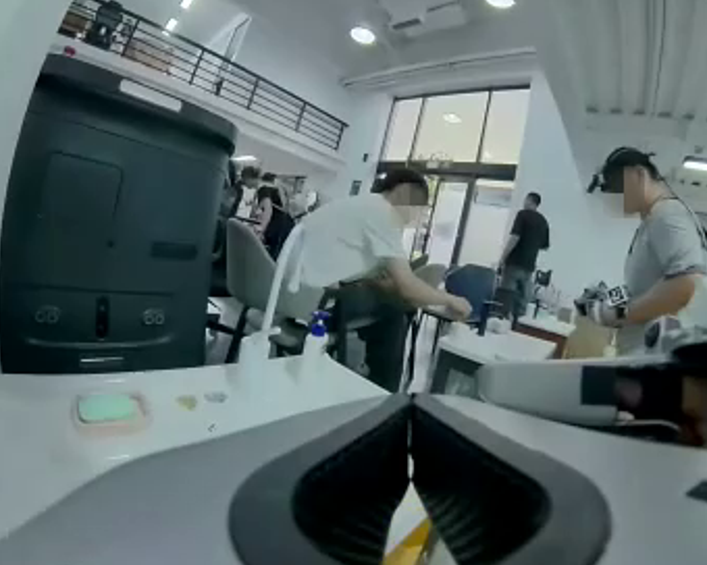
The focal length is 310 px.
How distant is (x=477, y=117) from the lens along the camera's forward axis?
5.359 meters

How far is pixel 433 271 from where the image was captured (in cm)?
172.2

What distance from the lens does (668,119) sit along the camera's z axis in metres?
1.844

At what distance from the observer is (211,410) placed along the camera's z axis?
1.785ft

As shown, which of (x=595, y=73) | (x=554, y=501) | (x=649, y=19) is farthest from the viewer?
(x=595, y=73)

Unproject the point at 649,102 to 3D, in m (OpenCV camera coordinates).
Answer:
(2.652, -1.603, 1.785)

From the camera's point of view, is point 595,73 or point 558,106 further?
point 558,106

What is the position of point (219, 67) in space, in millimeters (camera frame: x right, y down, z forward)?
(-2723, -3987, 5102)

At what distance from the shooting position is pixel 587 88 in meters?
2.026

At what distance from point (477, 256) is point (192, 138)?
17.768 feet

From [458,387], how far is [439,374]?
9.8 cm

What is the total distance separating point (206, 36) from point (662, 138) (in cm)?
732.7

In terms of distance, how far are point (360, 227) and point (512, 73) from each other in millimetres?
5743

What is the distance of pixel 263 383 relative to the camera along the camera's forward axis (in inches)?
25.55

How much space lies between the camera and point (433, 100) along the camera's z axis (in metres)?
6.071

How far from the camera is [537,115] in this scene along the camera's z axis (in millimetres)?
4252

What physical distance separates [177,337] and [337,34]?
717.0 cm

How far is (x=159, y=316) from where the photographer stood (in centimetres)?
71.2

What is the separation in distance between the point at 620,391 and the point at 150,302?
82.4 cm

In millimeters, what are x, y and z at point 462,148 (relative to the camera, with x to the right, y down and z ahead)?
(2126, -2673, 5612)

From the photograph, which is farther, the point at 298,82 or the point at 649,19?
the point at 298,82

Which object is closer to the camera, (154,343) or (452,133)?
(154,343)

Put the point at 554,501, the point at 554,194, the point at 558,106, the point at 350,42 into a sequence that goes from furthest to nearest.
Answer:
the point at 350,42
the point at 554,194
the point at 558,106
the point at 554,501
